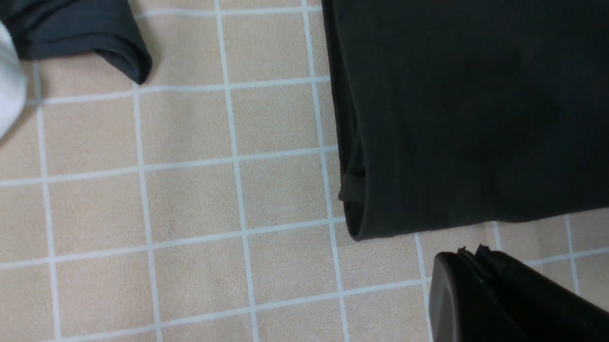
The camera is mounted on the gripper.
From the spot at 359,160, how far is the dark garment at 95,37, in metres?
0.141 m
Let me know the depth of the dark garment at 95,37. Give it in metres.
0.203 m
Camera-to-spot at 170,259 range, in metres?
0.219 m
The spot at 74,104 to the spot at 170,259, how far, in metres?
0.091 m
